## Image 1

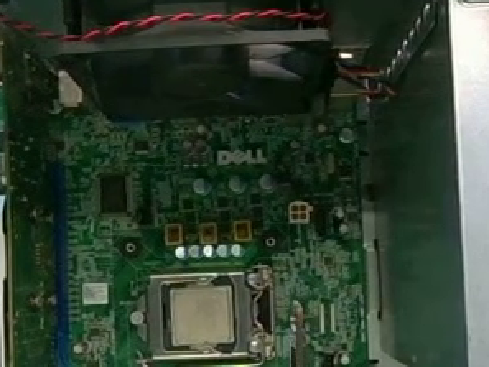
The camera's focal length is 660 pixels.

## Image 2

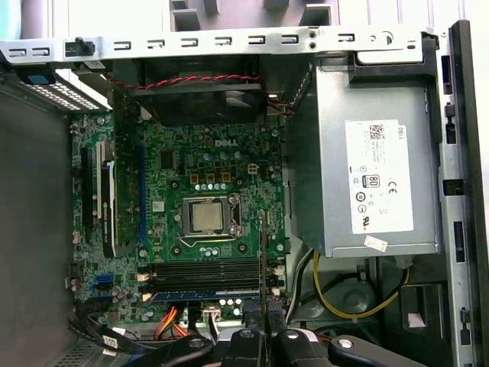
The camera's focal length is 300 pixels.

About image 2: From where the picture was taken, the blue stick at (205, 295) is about 32.3 cm away.
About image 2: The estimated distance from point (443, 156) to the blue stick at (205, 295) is 25.3 cm.
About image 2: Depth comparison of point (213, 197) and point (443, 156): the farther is point (213, 197).
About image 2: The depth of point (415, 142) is 20.9 cm.
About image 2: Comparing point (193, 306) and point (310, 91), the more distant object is point (193, 306).
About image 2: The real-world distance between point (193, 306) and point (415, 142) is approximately 26.4 cm.
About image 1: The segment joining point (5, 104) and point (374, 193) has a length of 19.3 cm.
